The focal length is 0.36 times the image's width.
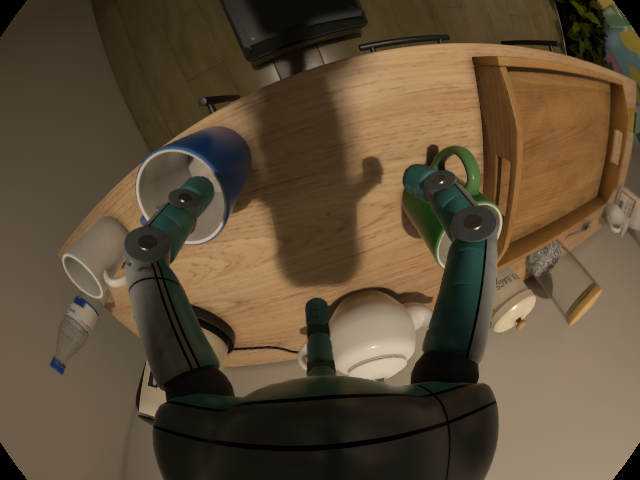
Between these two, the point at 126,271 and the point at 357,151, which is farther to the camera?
the point at 357,151

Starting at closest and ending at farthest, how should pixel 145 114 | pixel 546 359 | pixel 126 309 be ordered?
1. pixel 546 359
2. pixel 126 309
3. pixel 145 114

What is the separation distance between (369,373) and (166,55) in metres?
1.377

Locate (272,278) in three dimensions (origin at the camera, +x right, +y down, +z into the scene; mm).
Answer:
(-68, 56, 321)

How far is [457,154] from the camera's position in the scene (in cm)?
16.2

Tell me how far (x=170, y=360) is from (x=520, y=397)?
0.525 meters

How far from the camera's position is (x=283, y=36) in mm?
547

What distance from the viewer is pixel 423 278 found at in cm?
34.6

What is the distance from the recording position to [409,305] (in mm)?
324

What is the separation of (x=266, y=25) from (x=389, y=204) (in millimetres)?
754

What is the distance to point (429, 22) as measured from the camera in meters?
0.637

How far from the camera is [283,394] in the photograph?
27 mm

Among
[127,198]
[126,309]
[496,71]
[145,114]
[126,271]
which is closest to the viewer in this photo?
[126,271]

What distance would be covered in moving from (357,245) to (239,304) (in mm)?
217

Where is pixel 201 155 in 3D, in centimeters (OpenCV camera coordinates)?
(-7.4, -5.3, 12.3)

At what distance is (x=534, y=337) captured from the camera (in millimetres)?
299

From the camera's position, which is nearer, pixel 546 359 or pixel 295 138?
pixel 295 138

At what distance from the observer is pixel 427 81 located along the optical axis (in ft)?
0.574

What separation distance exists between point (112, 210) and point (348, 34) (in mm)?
1065

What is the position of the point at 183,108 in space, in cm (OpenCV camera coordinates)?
(-65.9, -63.5, 83.6)

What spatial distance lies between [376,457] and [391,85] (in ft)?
0.813

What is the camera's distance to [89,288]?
0.203 meters
